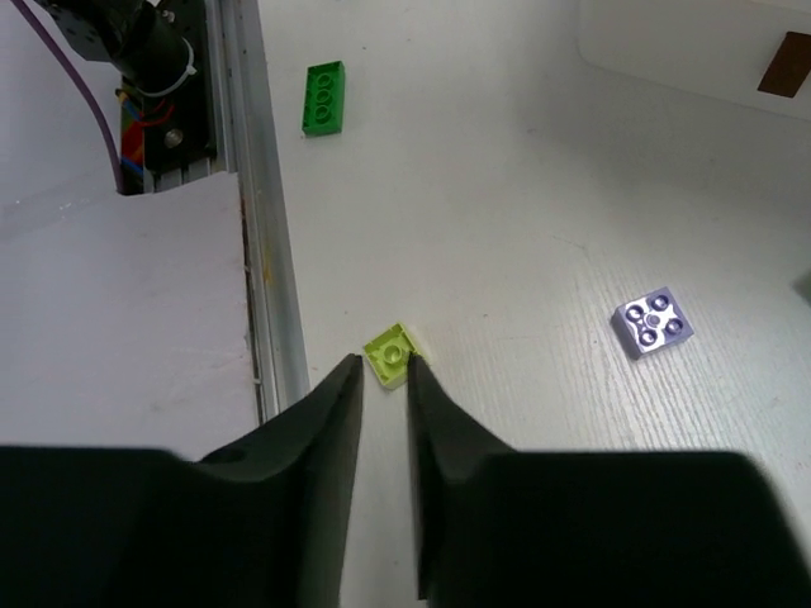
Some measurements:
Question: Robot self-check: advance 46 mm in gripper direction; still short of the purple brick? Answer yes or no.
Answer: Yes.

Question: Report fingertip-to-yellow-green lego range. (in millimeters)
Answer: It's 190 mm.

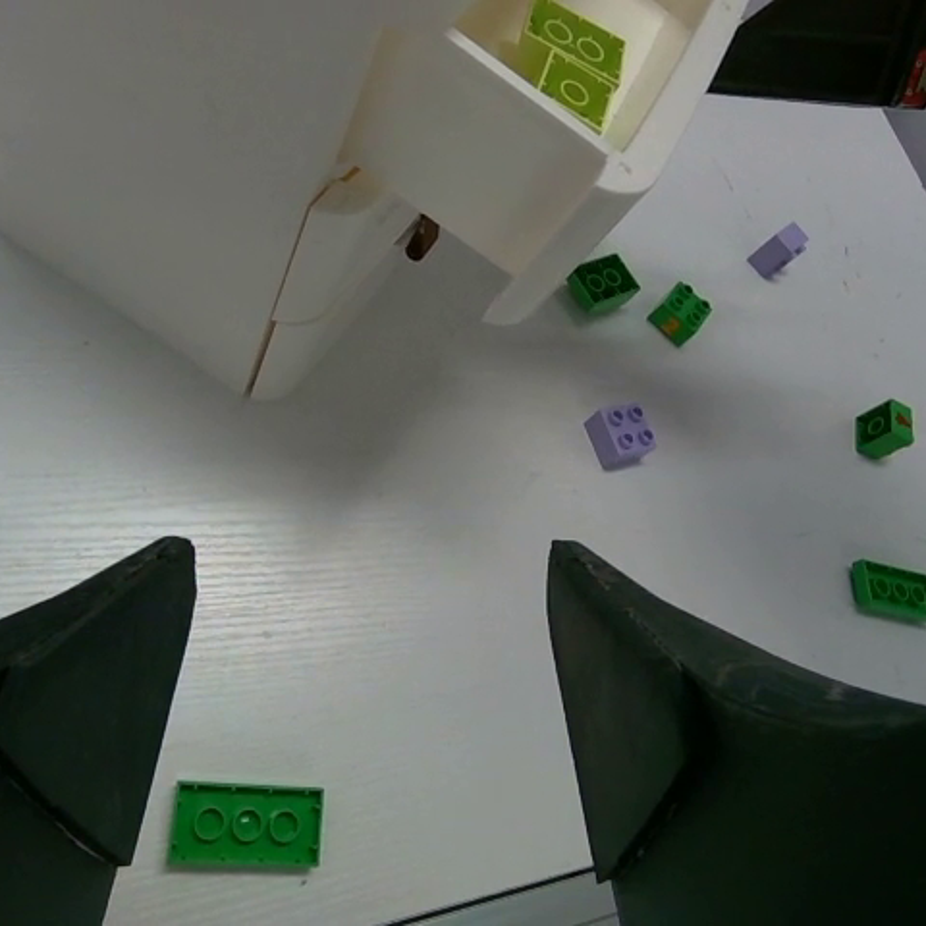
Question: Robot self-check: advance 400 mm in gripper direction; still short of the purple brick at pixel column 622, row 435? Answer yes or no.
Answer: No.

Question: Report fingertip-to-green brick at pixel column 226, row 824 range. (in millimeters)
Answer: It's 228 mm.

